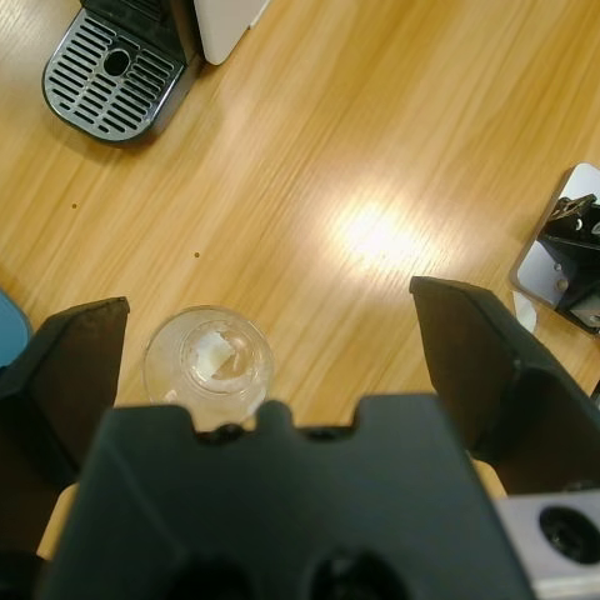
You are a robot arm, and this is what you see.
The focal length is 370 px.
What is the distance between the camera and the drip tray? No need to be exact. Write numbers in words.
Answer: Twenty-six centimetres.
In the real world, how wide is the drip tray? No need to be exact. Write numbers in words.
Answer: Eight centimetres.
